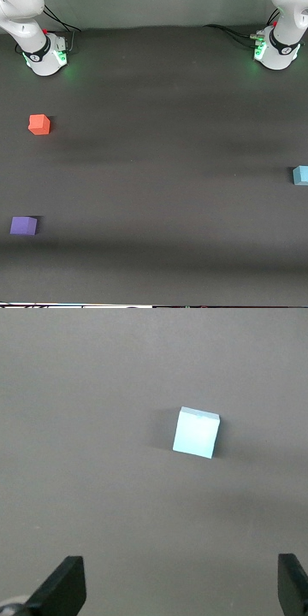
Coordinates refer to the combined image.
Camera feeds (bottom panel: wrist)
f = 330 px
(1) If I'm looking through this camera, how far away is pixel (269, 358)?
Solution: 19.2in
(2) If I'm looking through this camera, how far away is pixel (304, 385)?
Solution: 19.2in
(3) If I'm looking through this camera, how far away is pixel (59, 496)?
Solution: 24.2in
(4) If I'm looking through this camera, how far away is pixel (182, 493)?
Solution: 22.6in
